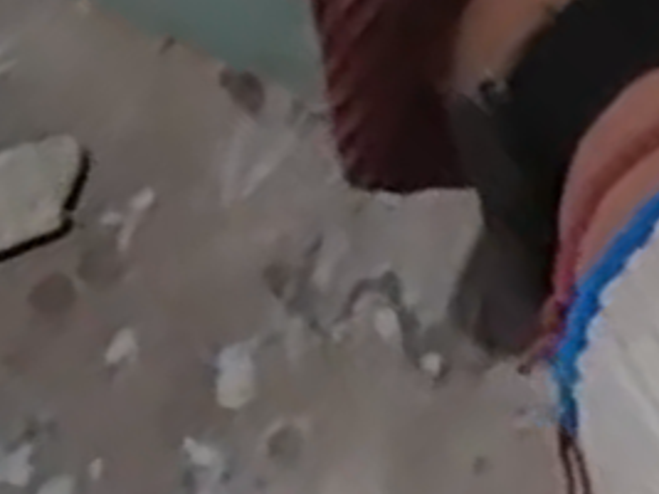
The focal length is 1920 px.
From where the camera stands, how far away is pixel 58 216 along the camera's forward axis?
0.356 metres

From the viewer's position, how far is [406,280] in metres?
0.350

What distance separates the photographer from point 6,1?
383 millimetres

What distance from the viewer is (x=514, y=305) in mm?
352

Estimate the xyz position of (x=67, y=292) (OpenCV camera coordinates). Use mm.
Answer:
(-47, 8, 349)

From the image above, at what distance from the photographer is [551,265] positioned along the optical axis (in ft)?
0.745

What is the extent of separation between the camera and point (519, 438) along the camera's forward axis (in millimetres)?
334

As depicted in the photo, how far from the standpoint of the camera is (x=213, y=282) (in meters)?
0.351

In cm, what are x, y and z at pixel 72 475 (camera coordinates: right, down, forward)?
(-4.5, 4.0, 33.3)

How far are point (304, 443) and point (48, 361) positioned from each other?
4.8 cm

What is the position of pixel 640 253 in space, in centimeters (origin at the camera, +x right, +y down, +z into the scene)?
(3.2, 0.1, 20.0)

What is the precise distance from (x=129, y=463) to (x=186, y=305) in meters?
0.032

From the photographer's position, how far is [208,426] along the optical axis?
33.9 centimetres

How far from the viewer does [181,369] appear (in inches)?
13.51
